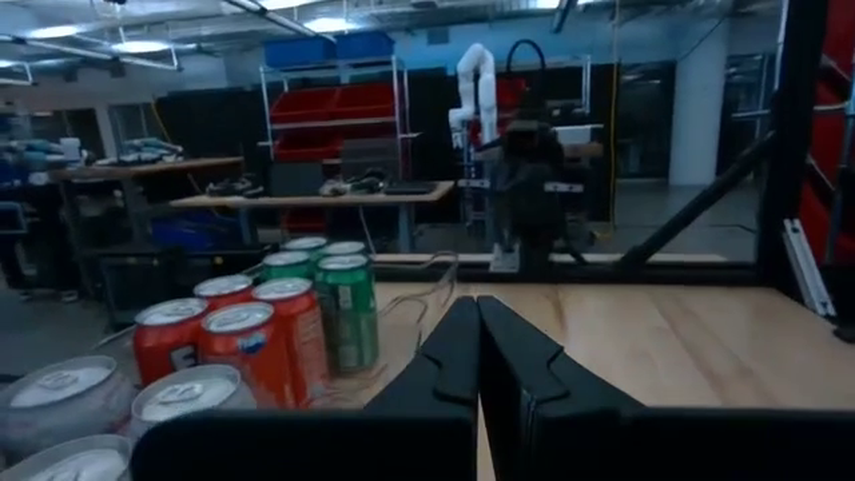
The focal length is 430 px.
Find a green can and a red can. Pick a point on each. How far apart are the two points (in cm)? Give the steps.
Green can: pixel (345, 282), depth ≈ 46.3 cm
Red can: pixel (289, 294), depth ≈ 39.7 cm
Gap across the image ≈ 3.9 cm
Depth gap = 46.3 - 39.7 = 6.6 cm
Total distance = √(gap across the image² + depth gap²) = √(3.9² + 6.6²) = 7.7 cm
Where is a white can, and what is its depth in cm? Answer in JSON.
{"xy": [206, 386], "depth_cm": 24.7}
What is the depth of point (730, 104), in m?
4.243
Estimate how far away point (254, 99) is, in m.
3.963
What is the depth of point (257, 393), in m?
0.334
